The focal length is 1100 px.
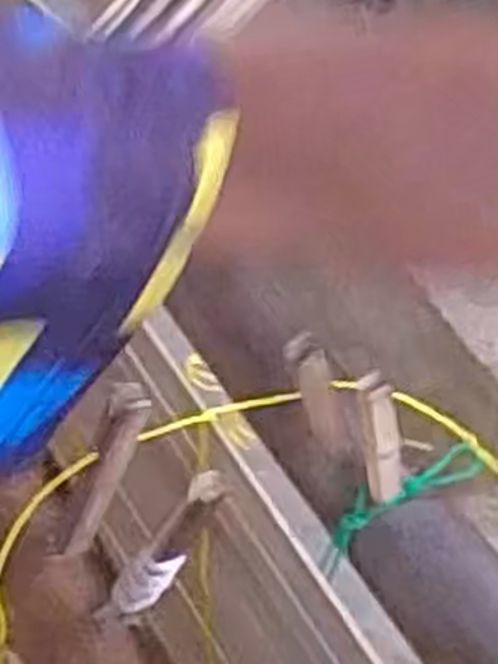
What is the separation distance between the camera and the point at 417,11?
160.2 centimetres

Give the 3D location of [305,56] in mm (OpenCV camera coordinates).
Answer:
(89, -434, 1701)

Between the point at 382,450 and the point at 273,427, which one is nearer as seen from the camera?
the point at 382,450

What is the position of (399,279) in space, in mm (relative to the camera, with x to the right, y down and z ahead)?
(187, -65, 1361)

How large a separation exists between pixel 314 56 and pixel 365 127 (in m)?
0.14

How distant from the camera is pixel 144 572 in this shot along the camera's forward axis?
15.91 inches

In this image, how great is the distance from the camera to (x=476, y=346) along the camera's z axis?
1.32 m

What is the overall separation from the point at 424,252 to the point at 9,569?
103.7cm

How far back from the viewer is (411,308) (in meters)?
1.31

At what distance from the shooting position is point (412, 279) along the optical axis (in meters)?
1.37

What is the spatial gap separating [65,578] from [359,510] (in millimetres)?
124

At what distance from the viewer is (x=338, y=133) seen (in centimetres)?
175.9

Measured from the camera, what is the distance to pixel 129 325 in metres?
0.28

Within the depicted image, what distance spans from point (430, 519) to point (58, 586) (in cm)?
15.6

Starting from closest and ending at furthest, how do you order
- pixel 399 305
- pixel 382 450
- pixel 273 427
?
pixel 382 450 < pixel 273 427 < pixel 399 305

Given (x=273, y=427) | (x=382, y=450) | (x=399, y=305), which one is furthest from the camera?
(x=399, y=305)

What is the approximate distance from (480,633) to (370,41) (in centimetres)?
139.3

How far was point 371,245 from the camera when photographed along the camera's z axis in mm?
1373

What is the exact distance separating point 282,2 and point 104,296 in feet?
4.82

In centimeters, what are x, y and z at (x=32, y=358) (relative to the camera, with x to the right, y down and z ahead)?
(-5.3, 0.6, 27.2)

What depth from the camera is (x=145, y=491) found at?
489 millimetres

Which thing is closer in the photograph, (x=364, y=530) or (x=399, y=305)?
(x=364, y=530)
